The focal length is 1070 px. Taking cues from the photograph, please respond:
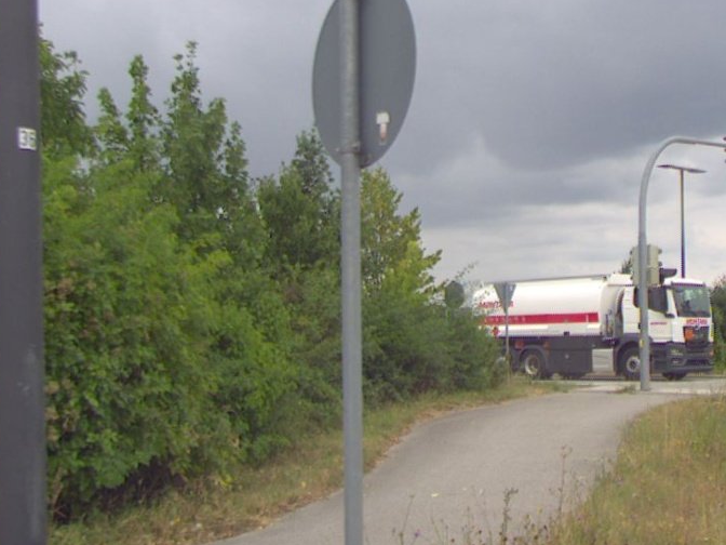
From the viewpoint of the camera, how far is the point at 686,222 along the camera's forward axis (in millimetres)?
35250

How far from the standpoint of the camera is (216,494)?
9.16 metres

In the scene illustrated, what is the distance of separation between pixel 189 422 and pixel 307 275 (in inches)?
379

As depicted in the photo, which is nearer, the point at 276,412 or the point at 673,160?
the point at 276,412

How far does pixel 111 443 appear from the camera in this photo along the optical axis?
27.0 ft

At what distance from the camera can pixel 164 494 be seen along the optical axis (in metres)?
8.67

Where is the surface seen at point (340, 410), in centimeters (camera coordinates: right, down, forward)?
(-33, 201, 1622)

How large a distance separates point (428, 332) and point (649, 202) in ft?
22.8

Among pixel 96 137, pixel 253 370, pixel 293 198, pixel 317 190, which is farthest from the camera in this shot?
pixel 317 190

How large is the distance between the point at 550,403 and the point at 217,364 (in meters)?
11.4

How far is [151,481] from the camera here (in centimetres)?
948

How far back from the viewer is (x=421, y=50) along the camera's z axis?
3.24m

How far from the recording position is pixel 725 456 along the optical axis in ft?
33.2

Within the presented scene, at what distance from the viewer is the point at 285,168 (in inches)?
792

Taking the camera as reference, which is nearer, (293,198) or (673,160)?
(293,198)

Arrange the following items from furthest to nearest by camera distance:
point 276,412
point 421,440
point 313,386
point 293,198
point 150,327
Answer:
1. point 293,198
2. point 313,386
3. point 421,440
4. point 276,412
5. point 150,327

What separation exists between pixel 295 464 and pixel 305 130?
12.4m

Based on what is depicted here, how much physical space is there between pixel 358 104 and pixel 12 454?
4902 mm

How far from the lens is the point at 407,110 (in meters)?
3.30

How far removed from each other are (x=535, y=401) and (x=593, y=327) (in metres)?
11.7

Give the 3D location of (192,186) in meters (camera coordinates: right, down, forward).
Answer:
(-2.28, -1.10, 14.71)

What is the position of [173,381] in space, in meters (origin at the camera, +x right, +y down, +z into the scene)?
(-1.59, 0.88, 9.11)
